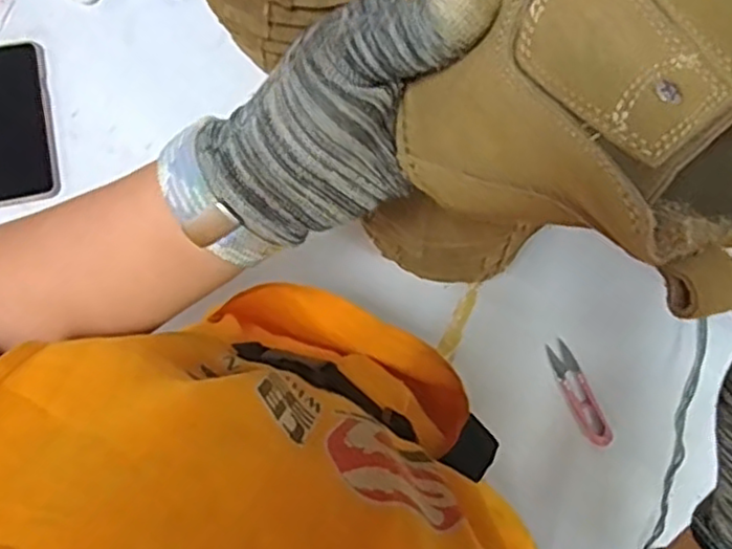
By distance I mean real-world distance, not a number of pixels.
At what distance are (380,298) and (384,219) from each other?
0.168 m

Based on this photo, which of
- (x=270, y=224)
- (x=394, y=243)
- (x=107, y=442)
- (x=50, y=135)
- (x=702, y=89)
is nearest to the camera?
(x=702, y=89)

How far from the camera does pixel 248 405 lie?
1.011ft

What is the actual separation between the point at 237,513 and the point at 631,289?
1.651 feet

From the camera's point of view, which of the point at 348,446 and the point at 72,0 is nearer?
the point at 348,446

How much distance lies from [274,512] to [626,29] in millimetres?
206

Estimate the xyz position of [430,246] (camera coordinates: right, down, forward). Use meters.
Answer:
(0.047, -0.020, 0.507)

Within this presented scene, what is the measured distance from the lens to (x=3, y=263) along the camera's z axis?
335mm

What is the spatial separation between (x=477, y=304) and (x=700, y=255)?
47.4 centimetres

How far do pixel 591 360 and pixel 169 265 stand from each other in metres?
0.471

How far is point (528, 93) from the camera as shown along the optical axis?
0.223m

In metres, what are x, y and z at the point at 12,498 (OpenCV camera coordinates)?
(-0.107, 0.067, 0.213)

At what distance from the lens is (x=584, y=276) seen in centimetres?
66.6

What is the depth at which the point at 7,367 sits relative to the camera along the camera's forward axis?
0.894ft

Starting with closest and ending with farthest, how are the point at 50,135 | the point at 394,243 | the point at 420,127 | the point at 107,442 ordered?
the point at 107,442 < the point at 420,127 < the point at 394,243 < the point at 50,135

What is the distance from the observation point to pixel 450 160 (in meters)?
0.263

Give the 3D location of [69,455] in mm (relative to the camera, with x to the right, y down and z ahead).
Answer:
(-98, 60, 235)

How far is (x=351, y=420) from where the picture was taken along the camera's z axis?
0.367 meters

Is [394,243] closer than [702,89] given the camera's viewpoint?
No

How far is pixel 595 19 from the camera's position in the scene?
8.23 inches

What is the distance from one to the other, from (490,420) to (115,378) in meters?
0.452

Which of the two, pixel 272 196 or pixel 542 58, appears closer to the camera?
pixel 542 58

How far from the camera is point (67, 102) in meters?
0.720
